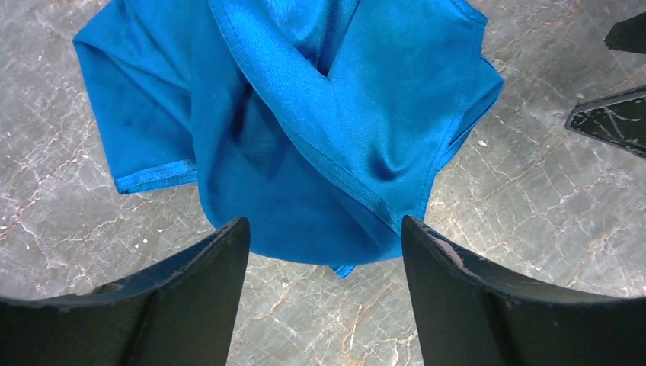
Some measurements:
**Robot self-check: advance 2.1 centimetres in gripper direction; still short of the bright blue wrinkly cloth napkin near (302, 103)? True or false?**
True

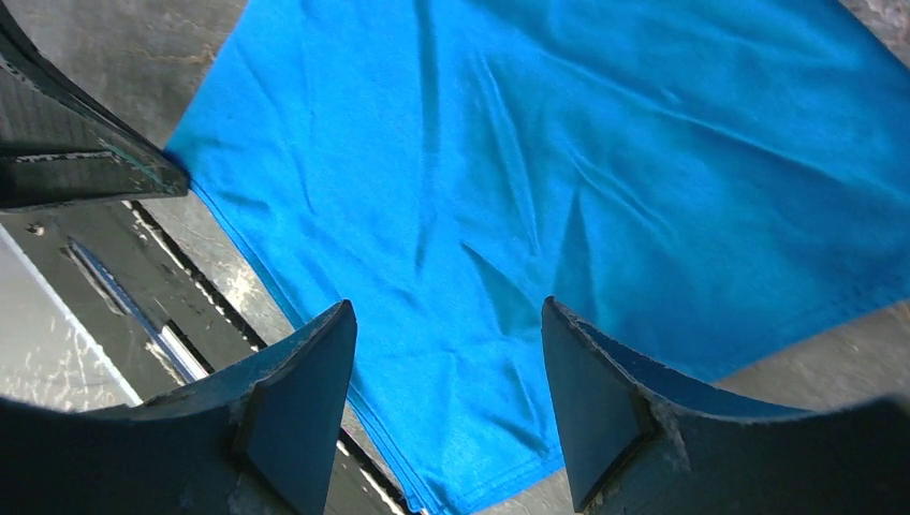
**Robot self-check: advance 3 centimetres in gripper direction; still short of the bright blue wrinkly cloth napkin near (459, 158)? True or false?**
True

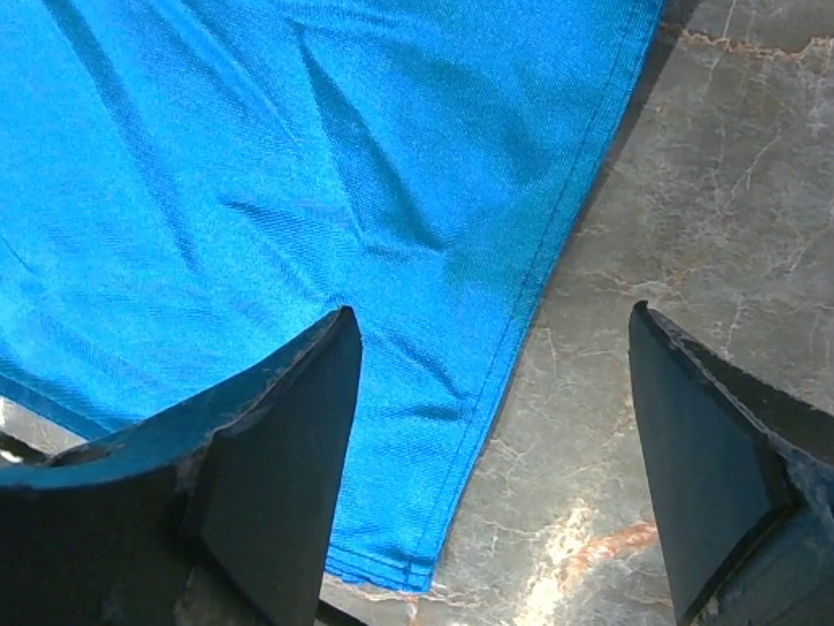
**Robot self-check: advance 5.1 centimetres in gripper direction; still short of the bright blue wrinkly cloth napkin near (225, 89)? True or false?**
True

